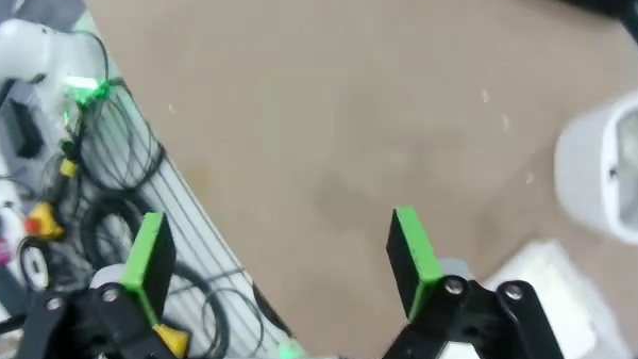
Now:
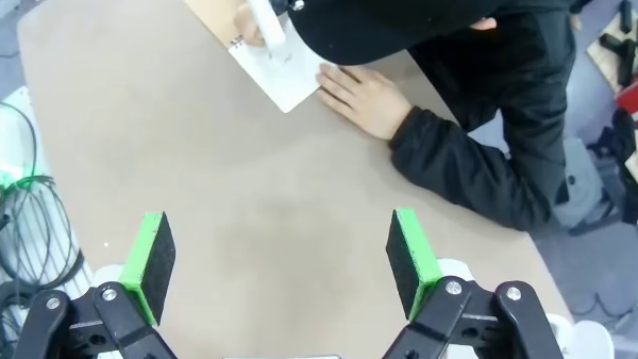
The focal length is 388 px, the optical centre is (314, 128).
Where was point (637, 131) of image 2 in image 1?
out of view
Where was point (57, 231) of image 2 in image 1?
[139, 128]
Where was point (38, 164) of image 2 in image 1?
[111, 70]
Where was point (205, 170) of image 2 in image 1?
[255, 7]
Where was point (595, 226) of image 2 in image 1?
out of view
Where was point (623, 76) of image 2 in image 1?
out of view
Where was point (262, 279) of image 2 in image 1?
[329, 102]
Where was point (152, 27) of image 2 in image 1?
out of view
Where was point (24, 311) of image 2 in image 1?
[116, 217]
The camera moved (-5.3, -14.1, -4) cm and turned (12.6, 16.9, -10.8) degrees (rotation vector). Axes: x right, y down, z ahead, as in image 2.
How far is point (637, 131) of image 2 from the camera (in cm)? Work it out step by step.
In image 1: out of view, so can't triangulate
Estimated depth: about 107.7 cm
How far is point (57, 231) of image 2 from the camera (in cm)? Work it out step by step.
In image 1: (139, 128)
Lens distortion: too large to triangulate
Estimated depth: about 61.2 cm
